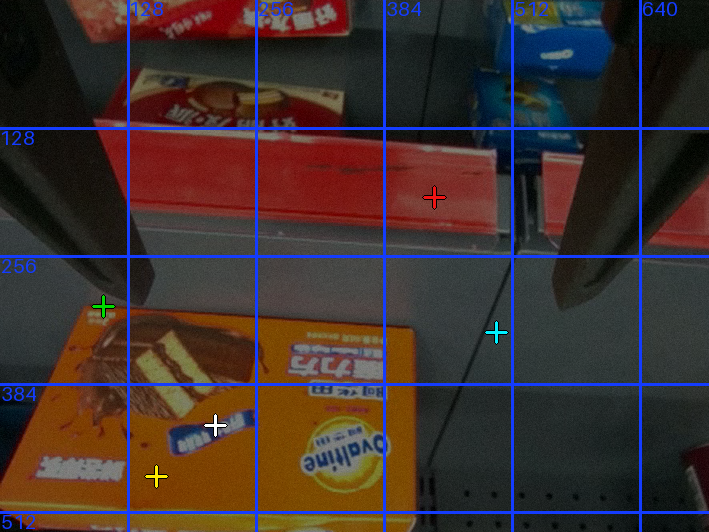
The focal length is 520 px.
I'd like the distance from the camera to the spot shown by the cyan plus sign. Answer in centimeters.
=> I'd say 28.8 centimeters.
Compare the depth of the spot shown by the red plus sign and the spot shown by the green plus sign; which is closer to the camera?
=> The spot shown by the red plus sign, by the look of it.
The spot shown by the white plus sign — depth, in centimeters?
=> The spot shown by the white plus sign sits about 24.6 centimeters away.
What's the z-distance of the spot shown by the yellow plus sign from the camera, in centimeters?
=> I'd estimate 23.1 centimeters.
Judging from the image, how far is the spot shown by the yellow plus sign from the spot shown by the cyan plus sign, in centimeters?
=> roughly 18.4 centimeters
